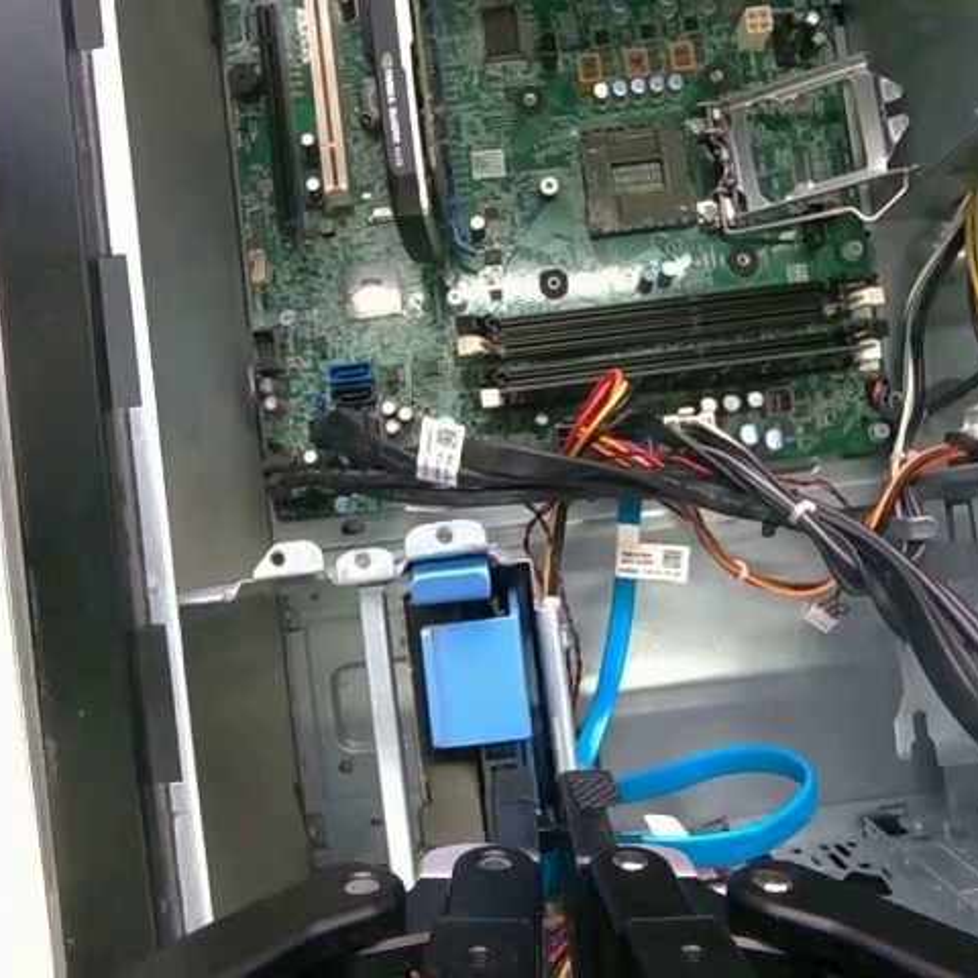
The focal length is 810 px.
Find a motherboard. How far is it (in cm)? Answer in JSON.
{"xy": [498, 194], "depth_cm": 31.8}
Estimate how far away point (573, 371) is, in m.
0.305
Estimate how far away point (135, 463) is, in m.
0.164
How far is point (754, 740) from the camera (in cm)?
32.5
